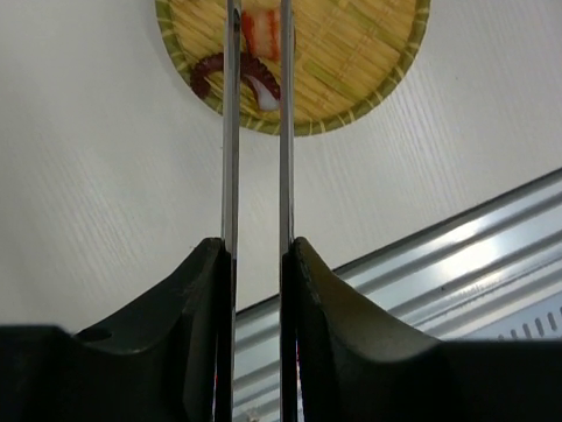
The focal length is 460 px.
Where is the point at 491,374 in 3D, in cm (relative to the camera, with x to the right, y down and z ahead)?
(1.5, 1.2, 3.4)

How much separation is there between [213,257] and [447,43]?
0.279 meters

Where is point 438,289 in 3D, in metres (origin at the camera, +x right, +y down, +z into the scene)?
(0.125, 0.062, 0.372)

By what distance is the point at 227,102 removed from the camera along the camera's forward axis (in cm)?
29.5

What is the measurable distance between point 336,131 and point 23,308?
0.271 meters

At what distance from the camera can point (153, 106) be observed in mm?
312

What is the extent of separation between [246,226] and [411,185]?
0.418 ft

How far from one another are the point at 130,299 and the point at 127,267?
1.00 inches

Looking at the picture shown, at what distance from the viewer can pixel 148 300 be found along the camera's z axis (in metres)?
0.093

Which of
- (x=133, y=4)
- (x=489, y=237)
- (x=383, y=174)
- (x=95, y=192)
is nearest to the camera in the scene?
(x=133, y=4)

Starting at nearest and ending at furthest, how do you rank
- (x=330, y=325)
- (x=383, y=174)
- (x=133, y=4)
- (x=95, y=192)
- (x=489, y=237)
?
1. (x=330, y=325)
2. (x=133, y=4)
3. (x=95, y=192)
4. (x=383, y=174)
5. (x=489, y=237)

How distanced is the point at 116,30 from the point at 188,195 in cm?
12.4

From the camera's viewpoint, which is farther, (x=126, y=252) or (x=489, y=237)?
(x=489, y=237)

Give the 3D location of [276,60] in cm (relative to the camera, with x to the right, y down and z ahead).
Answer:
(-0.3, -10.1, 30.1)

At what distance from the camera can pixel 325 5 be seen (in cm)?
30.2

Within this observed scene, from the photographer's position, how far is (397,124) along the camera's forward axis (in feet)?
1.104

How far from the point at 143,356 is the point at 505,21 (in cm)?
36.6

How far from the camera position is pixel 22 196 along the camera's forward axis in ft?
1.038

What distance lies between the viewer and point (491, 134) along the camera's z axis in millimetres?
347

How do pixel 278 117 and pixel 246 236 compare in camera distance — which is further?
pixel 246 236

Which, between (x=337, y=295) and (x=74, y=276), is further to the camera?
(x=74, y=276)

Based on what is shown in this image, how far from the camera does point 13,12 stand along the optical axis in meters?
0.286

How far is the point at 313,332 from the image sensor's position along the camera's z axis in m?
0.077
